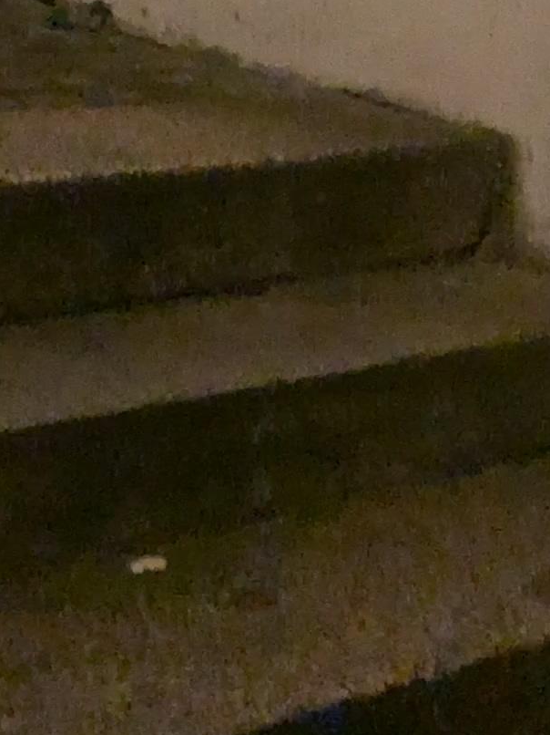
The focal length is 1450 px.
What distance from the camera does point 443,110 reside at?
2030mm

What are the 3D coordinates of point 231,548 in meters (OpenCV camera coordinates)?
(-0.04, 0.18, 1.48)

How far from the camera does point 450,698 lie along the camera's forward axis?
132cm

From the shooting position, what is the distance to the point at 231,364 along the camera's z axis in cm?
153

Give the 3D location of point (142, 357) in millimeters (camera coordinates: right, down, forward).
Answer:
(-141, -11, 1546)

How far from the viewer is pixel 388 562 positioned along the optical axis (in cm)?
148

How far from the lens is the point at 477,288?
1846 millimetres

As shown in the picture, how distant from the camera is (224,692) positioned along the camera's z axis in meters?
1.22

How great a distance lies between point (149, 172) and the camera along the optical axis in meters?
1.68

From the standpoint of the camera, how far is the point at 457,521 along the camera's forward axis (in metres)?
1.57

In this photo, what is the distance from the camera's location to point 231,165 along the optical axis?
1744 millimetres
